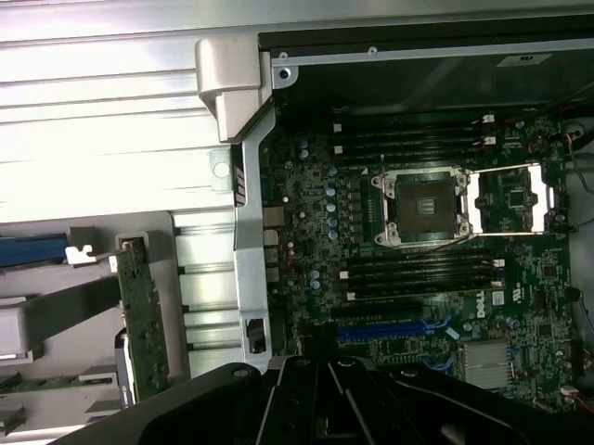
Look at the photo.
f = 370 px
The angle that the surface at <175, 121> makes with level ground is 0°.
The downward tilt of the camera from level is 89°.
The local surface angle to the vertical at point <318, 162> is 88°.
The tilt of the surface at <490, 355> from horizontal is 2°.
